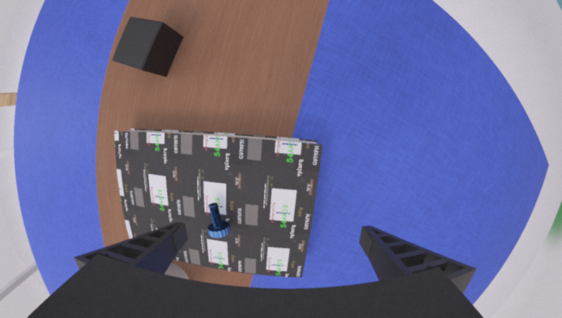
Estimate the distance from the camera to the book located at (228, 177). 16.3 cm
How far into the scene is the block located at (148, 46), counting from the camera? 12.7 cm
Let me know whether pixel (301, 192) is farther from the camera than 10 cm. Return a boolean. true
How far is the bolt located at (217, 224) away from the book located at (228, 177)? 4.0 cm
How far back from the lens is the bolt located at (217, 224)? 15.8 cm
